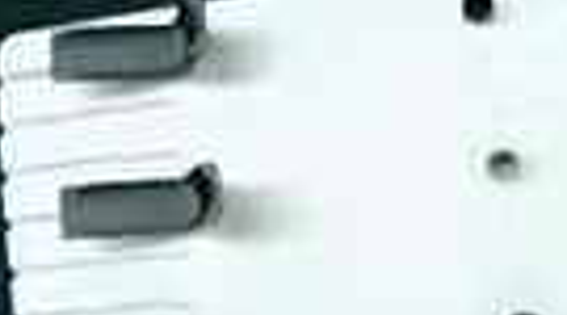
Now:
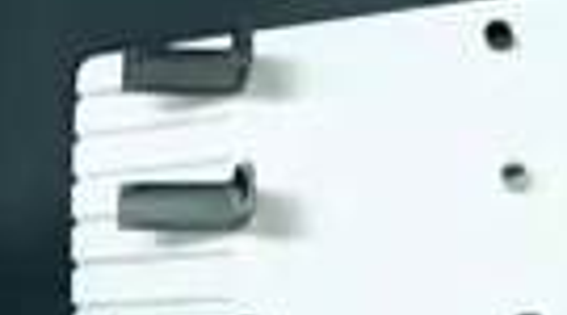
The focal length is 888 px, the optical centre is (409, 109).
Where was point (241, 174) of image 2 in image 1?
[201, 174]
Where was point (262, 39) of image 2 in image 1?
[210, 13]
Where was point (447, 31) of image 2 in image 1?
[419, 3]
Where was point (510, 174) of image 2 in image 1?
[498, 162]
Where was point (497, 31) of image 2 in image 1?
[476, 3]
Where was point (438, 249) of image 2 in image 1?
[422, 247]
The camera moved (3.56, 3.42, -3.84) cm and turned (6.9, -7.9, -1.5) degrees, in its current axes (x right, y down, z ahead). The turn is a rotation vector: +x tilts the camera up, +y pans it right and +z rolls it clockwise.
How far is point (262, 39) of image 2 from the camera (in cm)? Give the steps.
Match in image 1: (210, 13)
Lens distortion: small
With the camera's turn undone = (210, 13) rotated by (-6.9, 7.9, 1.5) degrees = (338, 118)
Disparity in y = 118 - 39 = 79 px
Pixels from centre = 118 - 109 = 9 px
Depth = (focal length · move down - pixels from centre · move ahead) / disparity = (888 · 3.42 - 9 · (-3.84)) / 79 = (3036.96 - (-34.56)) / 79 = 3071.52 / 79 = 38.9 cm
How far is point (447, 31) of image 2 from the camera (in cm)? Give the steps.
Match in image 1: (419, 3)
Lens distortion: small
With the camera's turn undone = (419, 3) rotated by (-6.9, 7.9, 1.5) degrees = (543, 112)
Disparity in x = 543 - 447 = 96 px
Pixels from centre = 543 - 409 = 134 px
Depth = (focal length · move right - pixels from centre · move ahead) / disparity = (888 · 3.56 - 134 · (-3.84)) / 96 = (3161.28 - (-514.56)) / 96 = 3675.84 / 96 = 38.3 cm
